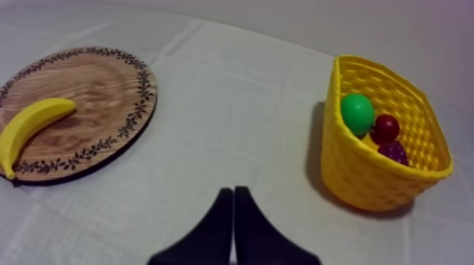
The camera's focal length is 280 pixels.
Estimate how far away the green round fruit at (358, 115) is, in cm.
42.0
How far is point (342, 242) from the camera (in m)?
0.29
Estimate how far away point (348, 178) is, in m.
0.28
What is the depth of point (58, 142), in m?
0.30
